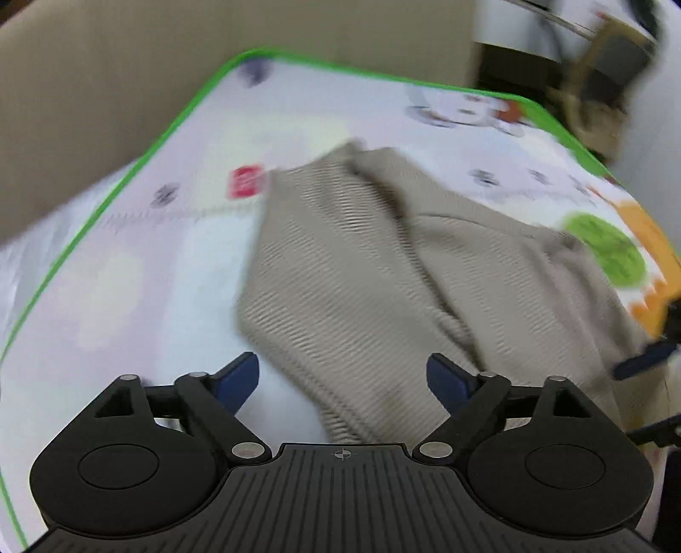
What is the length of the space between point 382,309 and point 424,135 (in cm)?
31.2

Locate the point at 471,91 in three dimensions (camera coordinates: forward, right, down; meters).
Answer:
(0.482, 0.245, -0.348)

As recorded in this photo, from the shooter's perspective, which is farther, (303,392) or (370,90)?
(370,90)

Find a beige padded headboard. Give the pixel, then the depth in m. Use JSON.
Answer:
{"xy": [127, 85], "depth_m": 0.300}

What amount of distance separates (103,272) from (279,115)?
0.30 m

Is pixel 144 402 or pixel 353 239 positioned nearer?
pixel 144 402

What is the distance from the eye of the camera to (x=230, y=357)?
22.2 cm

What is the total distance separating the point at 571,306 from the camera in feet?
0.72

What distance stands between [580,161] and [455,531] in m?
0.63

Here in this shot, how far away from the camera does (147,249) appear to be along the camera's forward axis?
0.28m

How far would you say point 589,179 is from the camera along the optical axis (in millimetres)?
399

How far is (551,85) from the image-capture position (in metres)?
0.66

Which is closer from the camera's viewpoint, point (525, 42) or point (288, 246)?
point (288, 246)

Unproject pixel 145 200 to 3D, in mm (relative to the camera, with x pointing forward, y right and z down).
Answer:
(312, -228, -90)

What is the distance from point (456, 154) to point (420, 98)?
0.489 ft

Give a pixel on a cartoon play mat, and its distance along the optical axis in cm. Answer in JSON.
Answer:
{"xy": [127, 277], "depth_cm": 25.5}

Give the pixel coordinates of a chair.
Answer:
[608,72]

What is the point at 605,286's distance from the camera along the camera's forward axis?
222mm

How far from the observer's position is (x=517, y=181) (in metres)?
0.37

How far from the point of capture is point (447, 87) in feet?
1.57
